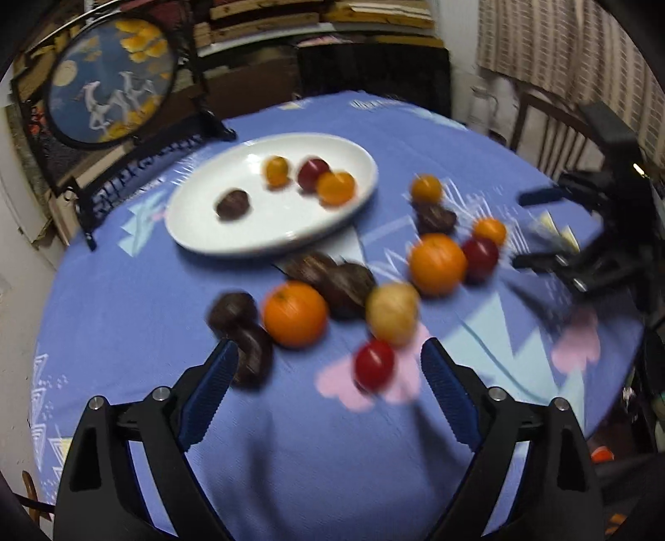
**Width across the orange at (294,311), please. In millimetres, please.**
44mm

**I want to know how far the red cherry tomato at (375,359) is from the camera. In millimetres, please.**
141mm

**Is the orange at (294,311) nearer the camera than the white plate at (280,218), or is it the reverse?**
the orange

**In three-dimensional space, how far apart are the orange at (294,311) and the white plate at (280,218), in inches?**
5.4in

